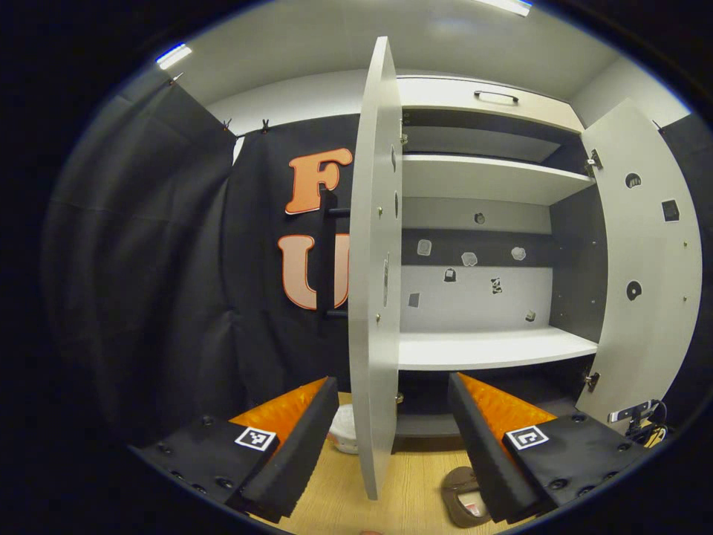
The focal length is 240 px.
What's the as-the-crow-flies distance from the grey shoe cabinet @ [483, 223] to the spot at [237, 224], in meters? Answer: 1.020 m
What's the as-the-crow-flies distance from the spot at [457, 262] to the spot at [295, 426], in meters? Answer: 0.722 m
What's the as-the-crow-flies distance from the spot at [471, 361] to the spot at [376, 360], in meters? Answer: 0.304 m
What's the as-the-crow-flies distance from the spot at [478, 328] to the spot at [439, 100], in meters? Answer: 0.776 m
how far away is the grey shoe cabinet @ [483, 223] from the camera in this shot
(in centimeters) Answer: 69.4 cm
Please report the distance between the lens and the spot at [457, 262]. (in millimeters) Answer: 707 mm
